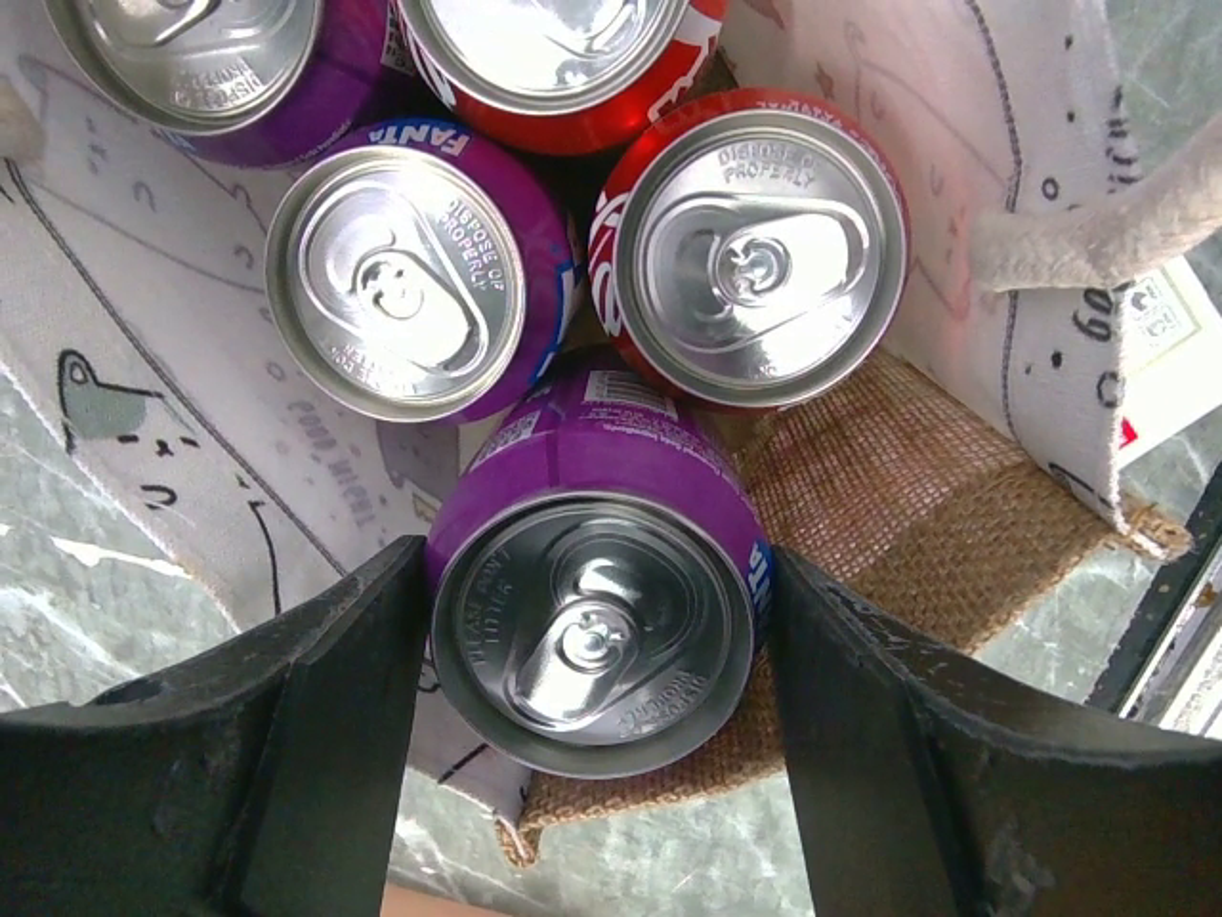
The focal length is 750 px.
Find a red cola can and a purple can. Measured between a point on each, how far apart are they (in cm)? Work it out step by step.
Red cola can: at (749, 234), depth ≈ 13.8 cm
Purple can: at (600, 558), depth ≈ 12.1 cm
Offset across the image ≈ 6.4 cm
Depth offset = 13.8 − 12.1 = 1.7 cm
Straight-line distance = √(offset across the image² + depth offset²) = √(6.4² + 1.7²) = 6.6 cm
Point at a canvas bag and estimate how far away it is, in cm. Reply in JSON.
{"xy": [149, 228], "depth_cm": 14.5}
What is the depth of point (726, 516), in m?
0.124
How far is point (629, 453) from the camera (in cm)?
12.4
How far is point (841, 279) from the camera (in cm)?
13.9
